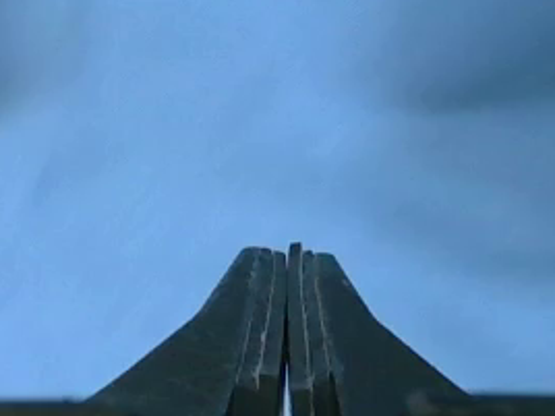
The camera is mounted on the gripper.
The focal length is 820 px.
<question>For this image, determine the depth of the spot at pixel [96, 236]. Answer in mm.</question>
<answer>about 226 millimetres</answer>
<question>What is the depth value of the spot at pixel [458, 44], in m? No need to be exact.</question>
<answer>about 0.16 metres</answer>
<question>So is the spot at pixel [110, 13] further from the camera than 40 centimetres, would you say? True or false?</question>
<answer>false</answer>
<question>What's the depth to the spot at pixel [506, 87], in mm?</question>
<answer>about 159 millimetres</answer>
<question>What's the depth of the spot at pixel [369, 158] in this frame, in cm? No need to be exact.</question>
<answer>about 18 centimetres</answer>
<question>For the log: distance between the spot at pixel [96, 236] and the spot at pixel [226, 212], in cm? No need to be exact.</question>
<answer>about 4 centimetres</answer>
